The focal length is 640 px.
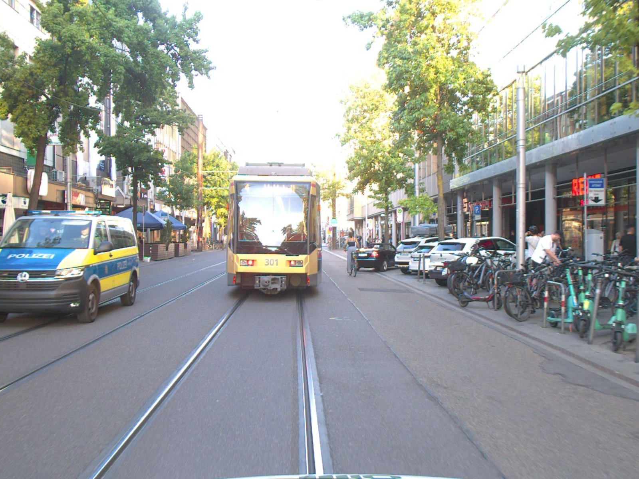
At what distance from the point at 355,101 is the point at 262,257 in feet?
88.1

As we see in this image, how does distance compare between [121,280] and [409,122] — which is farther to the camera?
[409,122]

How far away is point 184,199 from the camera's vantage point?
2164 inches

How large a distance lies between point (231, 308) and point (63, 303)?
3861 millimetres

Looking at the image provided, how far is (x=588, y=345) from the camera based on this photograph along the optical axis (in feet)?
33.1

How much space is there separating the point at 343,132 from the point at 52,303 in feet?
98.8

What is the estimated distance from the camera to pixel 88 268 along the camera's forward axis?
11.6m

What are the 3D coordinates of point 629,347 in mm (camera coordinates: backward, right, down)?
(-9920, 4752, 1577)

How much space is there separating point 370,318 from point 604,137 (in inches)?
410

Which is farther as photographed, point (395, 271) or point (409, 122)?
point (395, 271)

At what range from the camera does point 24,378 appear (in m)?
7.19

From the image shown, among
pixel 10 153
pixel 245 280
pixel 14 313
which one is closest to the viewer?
pixel 14 313

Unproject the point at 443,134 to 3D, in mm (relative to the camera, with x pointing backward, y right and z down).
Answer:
(-24271, 4648, -3778)

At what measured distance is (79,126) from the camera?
25.7 meters

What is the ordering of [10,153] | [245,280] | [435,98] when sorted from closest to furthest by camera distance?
1. [245,280]
2. [435,98]
3. [10,153]

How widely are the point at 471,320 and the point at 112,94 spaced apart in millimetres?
18787

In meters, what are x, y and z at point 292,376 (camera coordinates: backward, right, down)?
(-7.31, -0.30, 1.48)

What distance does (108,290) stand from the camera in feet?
41.2

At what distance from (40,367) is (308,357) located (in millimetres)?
3322

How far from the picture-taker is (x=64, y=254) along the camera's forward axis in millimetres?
11680

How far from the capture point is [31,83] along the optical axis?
21805mm

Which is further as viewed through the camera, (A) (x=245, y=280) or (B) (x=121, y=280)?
(A) (x=245, y=280)

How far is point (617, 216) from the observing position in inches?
1207
